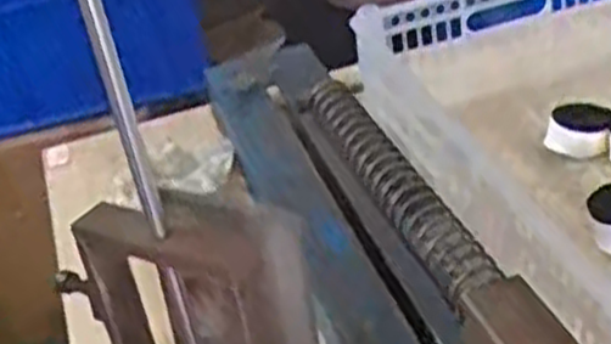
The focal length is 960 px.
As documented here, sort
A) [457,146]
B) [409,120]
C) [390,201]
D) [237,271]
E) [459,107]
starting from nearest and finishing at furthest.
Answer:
[237,271]
[390,201]
[457,146]
[409,120]
[459,107]

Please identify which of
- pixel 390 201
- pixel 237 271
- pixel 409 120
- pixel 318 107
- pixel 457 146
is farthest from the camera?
pixel 409 120

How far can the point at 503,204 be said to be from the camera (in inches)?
23.04

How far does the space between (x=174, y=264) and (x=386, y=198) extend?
21.9 centimetres

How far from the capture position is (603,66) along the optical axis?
32.47 inches

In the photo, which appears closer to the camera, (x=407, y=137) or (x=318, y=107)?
(x=318, y=107)

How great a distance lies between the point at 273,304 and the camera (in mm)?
310

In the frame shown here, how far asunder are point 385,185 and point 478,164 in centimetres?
12.3

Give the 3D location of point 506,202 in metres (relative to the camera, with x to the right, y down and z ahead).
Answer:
(0.122, 0.018, 0.579)

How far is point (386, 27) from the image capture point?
2.413 ft

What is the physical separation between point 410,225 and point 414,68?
32.4 cm

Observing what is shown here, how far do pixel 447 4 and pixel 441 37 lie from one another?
2.9 cm

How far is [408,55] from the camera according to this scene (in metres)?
0.759

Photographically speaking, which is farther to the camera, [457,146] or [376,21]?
[376,21]

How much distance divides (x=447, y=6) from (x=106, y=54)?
0.525m

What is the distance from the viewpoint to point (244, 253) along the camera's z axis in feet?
0.983

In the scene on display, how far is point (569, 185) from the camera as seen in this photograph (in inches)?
28.00

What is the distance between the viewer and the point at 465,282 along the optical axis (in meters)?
0.417

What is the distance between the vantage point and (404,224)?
1.537ft

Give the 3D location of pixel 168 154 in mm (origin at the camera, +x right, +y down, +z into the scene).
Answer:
(-111, -14, 785)

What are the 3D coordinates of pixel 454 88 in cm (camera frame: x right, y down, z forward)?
(12.4, -7.0, 79.8)

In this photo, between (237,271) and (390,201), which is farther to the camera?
(390,201)

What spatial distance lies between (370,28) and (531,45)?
15.5cm
